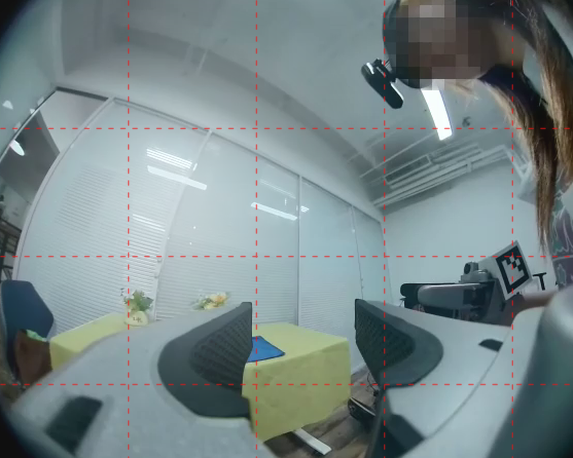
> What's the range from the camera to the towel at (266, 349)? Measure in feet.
1.9 ft
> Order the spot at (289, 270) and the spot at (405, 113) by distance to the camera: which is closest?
the spot at (289, 270)
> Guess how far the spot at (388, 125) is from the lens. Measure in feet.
6.2 ft
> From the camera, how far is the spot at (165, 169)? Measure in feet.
3.2 ft
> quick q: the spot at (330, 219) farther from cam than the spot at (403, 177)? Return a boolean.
false
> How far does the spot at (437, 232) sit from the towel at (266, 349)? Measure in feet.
10.2 ft
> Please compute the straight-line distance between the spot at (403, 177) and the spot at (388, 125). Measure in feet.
3.2 ft
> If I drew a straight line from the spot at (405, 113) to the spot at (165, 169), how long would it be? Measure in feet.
10.0 ft
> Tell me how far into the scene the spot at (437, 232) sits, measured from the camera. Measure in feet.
6.6 ft
